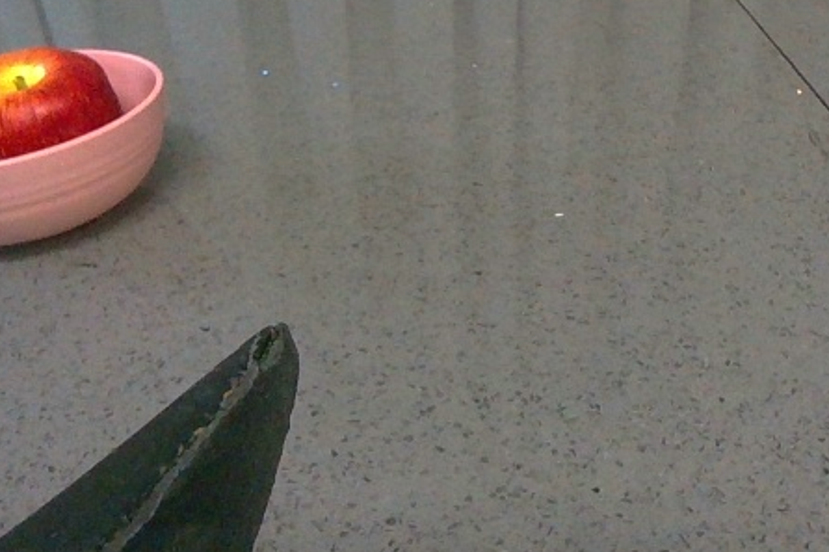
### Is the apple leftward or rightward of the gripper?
Left.

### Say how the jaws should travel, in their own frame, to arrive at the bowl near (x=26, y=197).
Left: 196 millimeters, then down: 80 millimeters, then forward: 164 millimeters.

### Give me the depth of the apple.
314 millimeters.

